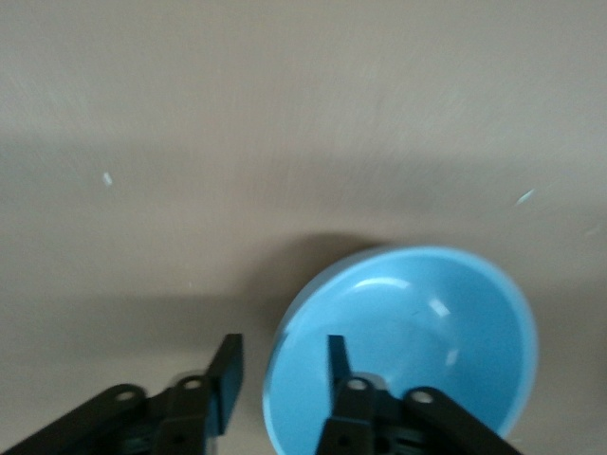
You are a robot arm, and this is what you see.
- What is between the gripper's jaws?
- The rim of a blue bowl is between the jaws, though it doesn't look firmly gripped.
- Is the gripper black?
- Yes, the gripper is black.
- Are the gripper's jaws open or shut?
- The gripper's jaws are open.
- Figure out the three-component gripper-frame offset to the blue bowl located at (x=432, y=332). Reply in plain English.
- You'd move 7.9 centimeters right, 0.4 centimeters up and 3.8 centimeters forward.
